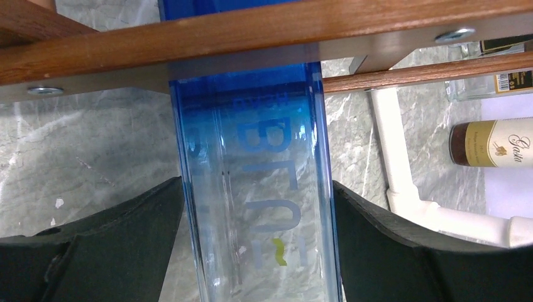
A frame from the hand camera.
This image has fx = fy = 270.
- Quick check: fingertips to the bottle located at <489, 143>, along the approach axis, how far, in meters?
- 0.188 meters
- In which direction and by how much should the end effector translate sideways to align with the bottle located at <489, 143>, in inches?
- right 13.4 inches
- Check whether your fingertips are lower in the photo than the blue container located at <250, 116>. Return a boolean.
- true
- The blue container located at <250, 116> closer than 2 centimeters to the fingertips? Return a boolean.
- false
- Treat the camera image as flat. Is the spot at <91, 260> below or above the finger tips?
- below
